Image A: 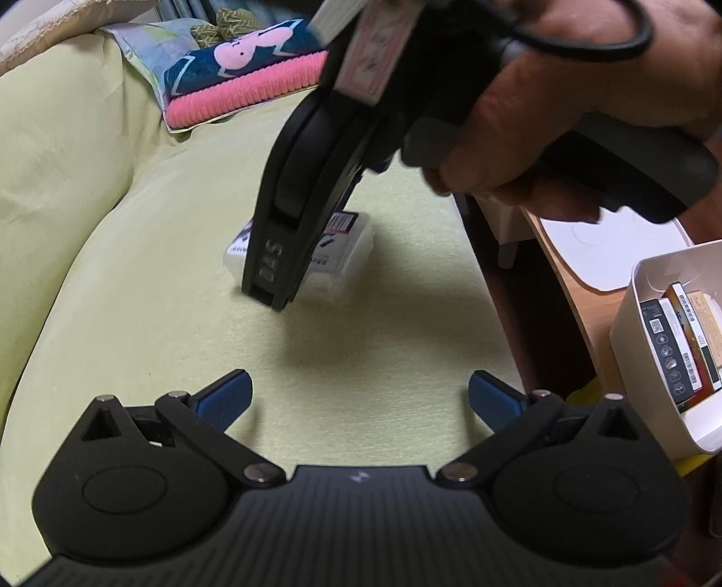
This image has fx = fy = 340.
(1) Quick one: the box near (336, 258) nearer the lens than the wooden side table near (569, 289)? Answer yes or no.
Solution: Yes
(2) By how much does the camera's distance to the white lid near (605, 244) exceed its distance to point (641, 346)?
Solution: Around 18.5 centimeters deeper.
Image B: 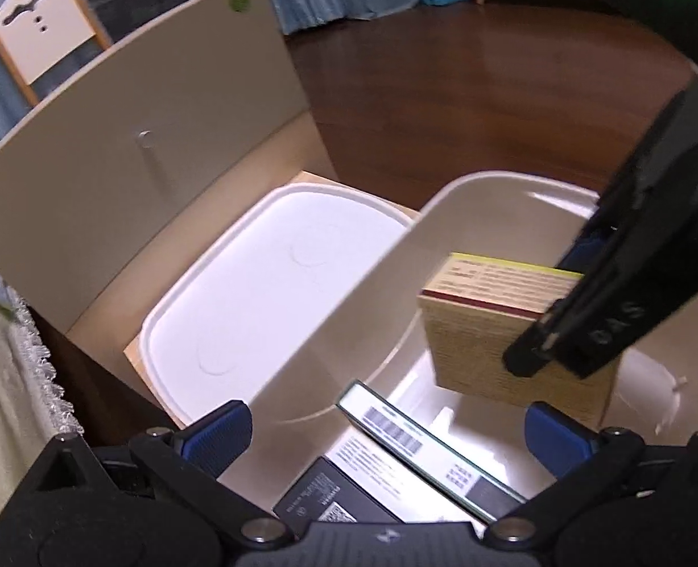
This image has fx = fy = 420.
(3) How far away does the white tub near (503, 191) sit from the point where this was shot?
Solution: Looks like 27.3 centimeters.
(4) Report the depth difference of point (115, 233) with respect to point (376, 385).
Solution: It's 11.0 centimeters deeper.
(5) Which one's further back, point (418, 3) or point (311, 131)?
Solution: Point (418, 3) is the more distant one.
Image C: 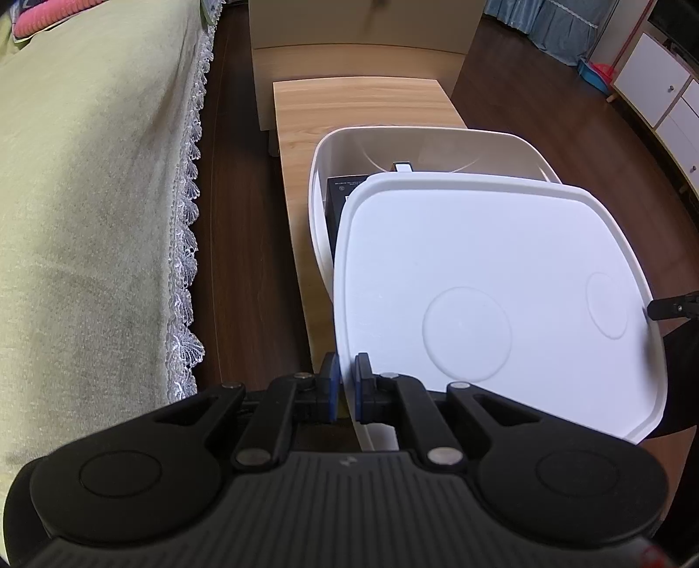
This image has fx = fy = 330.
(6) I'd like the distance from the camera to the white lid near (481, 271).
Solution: It's roughly 18.9 centimeters from the lens.
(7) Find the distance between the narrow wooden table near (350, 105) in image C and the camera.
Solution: It's roughly 46.9 centimeters from the lens.
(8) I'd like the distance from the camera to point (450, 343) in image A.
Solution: It's 18.6 centimeters away.
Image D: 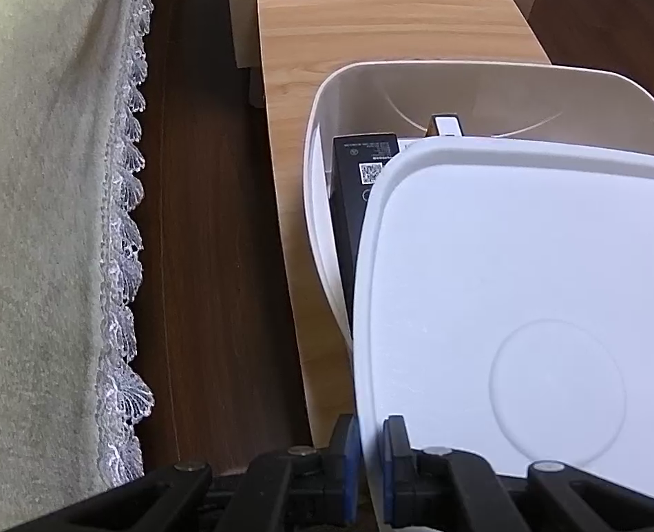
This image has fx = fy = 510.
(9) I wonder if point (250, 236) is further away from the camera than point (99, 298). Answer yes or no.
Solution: Yes
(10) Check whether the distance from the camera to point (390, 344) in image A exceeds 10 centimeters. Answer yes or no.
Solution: Yes
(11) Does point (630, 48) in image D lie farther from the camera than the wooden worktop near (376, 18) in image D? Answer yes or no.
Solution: Yes
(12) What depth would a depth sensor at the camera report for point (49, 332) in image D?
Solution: About 26.8 centimeters.
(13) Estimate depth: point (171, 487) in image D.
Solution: Looks like 8.1 centimeters.
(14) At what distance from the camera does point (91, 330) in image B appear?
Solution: It's roughly 41.2 centimeters from the lens.
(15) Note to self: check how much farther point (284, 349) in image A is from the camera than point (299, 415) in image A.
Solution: 2.9 centimeters more distance.
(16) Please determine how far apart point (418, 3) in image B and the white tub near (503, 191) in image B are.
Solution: That's roughly 300.6 centimeters.
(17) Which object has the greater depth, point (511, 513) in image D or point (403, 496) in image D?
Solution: point (403, 496) in image D
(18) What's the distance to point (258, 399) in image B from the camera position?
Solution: It's roughly 21.9 centimeters from the lens.
